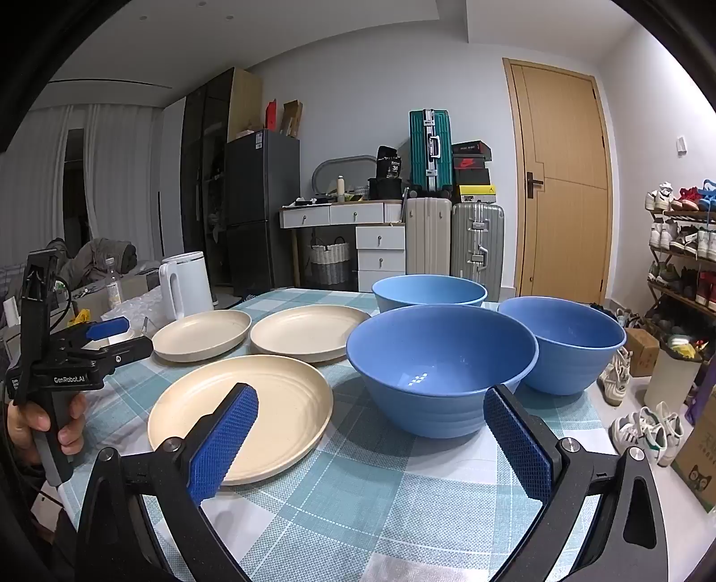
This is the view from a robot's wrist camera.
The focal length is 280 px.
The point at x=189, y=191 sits 2.38 meters from the camera.
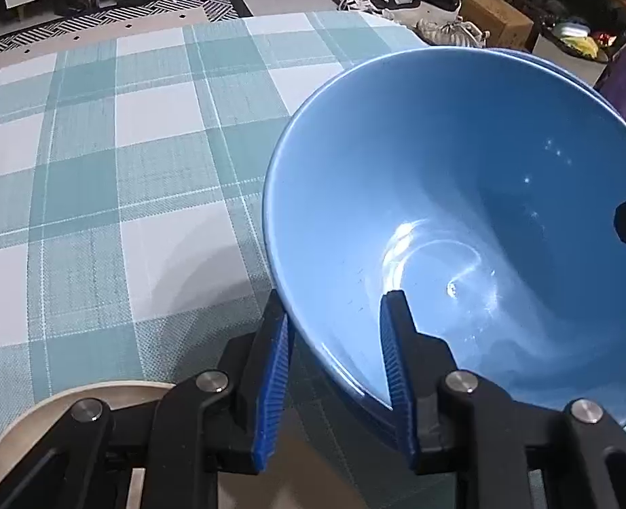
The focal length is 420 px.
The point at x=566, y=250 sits 0.17 meters from the camera.
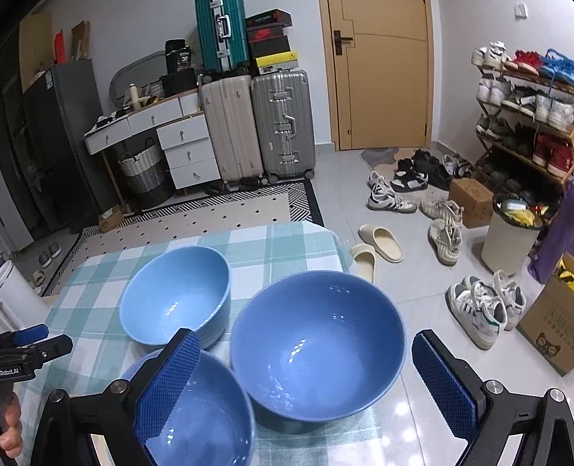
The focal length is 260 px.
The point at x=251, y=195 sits 1.63 meters from the camera.
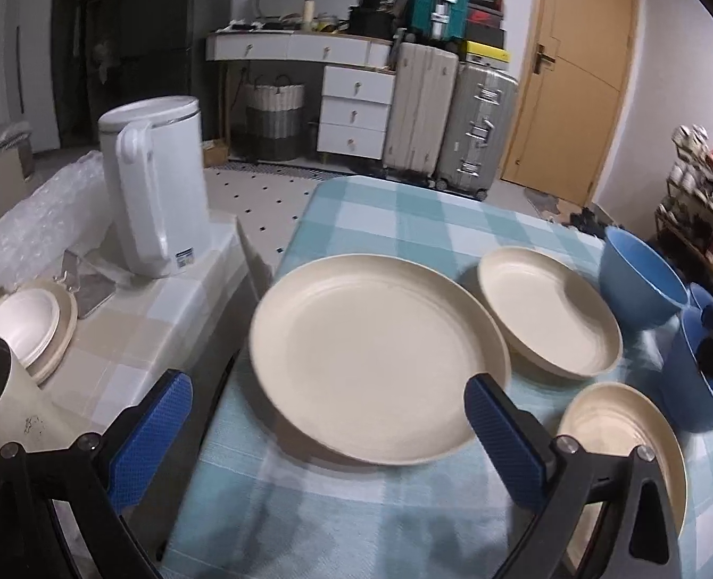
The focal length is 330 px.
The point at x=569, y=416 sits 0.20 meters from the camera.
